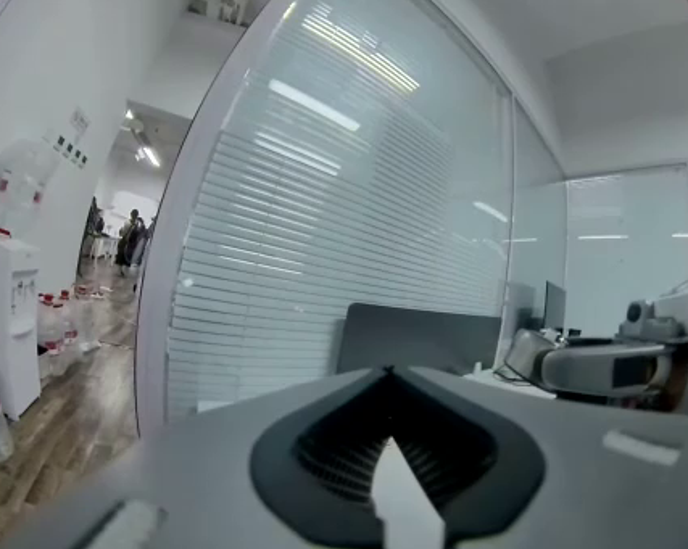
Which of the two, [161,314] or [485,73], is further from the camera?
[485,73]

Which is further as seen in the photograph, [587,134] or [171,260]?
[587,134]

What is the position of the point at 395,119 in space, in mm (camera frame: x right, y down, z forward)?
(149, -475, 644)

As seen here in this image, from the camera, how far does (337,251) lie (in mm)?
599

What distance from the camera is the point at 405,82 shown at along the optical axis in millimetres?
651

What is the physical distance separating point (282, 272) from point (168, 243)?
237 millimetres

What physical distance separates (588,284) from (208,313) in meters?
2.44

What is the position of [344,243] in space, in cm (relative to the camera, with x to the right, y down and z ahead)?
(-0.1, -7.7, 60.6)

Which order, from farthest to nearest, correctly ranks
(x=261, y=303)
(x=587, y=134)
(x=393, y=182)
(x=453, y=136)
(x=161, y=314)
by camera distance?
1. (x=587, y=134)
2. (x=453, y=136)
3. (x=393, y=182)
4. (x=261, y=303)
5. (x=161, y=314)

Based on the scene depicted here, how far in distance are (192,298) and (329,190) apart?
1.263ft

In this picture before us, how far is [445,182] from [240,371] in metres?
0.83

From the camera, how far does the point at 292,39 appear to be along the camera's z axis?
46.6cm

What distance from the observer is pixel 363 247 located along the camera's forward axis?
633 mm

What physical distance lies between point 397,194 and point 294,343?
1.617 feet

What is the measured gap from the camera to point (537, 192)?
119.0 centimetres

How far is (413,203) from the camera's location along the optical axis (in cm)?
70.2

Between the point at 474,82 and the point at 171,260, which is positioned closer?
the point at 171,260

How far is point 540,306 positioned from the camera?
1284 mm

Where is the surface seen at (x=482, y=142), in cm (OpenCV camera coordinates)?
(60.8, -58.7, 87.4)

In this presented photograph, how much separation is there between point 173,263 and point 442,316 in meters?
0.72

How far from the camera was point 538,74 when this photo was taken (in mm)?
1224

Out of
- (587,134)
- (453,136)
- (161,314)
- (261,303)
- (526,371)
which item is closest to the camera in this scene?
(526,371)

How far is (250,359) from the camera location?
1.695ft
